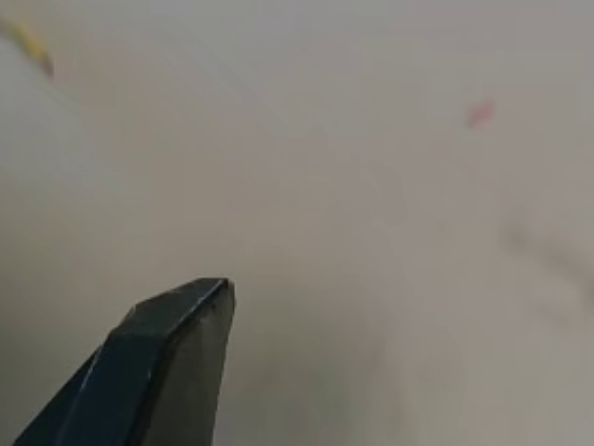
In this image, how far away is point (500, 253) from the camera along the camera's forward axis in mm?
210

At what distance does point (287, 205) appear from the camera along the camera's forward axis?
215 millimetres

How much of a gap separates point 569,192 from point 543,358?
0.048 m

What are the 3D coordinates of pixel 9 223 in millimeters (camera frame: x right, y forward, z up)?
(-67, 212, 0)

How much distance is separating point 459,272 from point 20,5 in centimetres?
13.6

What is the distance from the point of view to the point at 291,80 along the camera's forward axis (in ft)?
0.760

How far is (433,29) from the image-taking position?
24.1 cm

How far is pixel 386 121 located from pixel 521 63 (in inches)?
1.78

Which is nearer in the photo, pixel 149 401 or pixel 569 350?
pixel 149 401

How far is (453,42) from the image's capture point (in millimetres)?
239

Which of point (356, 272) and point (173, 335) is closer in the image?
point (173, 335)

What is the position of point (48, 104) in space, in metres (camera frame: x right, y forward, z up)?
(-0.062, 0.226, 0.030)

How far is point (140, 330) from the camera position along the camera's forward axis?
0.330 feet

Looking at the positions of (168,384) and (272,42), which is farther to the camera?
(272,42)

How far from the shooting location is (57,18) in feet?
0.776

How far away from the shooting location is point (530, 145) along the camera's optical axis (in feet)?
0.738

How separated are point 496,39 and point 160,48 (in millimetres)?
93

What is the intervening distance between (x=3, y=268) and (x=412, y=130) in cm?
10.6

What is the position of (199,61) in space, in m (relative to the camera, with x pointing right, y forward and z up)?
(-0.025, 0.233, 0.043)

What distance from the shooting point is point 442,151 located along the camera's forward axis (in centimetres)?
22.3

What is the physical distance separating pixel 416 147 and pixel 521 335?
0.057m
